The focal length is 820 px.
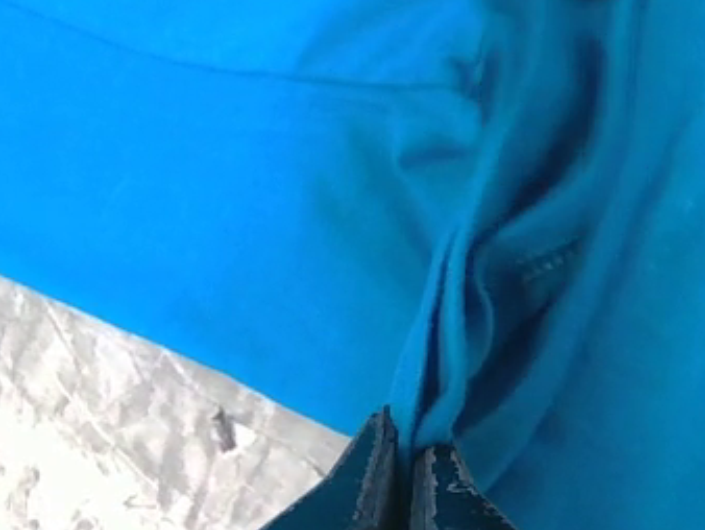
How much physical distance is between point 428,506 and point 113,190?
15.7cm

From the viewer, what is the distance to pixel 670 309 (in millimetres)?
170

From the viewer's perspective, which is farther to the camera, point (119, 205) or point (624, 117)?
point (119, 205)

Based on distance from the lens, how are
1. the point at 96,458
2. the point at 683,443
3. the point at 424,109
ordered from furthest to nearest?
the point at 96,458
the point at 424,109
the point at 683,443

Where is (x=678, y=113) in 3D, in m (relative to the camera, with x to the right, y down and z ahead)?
(0.071, -0.033, 0.175)

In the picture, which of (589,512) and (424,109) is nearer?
(589,512)

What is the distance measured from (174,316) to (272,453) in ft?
0.144

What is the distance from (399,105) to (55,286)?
107 mm

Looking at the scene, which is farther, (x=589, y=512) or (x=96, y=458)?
(x=96, y=458)

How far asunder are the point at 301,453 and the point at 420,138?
8.4cm

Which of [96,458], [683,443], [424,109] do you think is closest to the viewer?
[683,443]

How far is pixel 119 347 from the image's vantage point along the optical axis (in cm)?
22.9

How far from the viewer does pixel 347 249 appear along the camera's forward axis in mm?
201

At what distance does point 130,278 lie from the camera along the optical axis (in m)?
0.224

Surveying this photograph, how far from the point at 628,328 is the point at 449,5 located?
0.087 m

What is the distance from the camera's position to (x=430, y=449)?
123 mm

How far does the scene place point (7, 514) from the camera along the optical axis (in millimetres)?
232

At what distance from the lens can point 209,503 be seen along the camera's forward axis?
21.3 cm

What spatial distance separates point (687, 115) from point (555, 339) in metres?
0.057

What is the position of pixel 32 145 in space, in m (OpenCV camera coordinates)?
(-0.087, -0.032, 0.239)

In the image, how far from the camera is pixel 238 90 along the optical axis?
218mm

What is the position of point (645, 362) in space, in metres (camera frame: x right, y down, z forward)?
(0.063, 0.021, 0.170)

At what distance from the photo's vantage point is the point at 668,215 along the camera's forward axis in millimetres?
173
